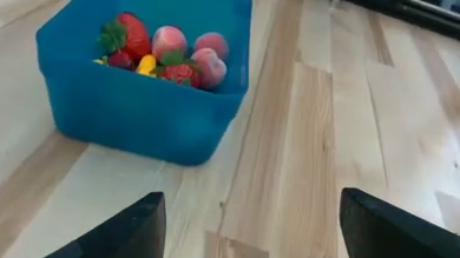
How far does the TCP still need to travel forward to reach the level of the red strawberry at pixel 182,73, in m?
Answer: 0.193
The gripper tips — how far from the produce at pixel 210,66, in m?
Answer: 0.218
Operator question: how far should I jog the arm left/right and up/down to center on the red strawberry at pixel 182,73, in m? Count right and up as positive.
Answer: [-0.037, 0.004]
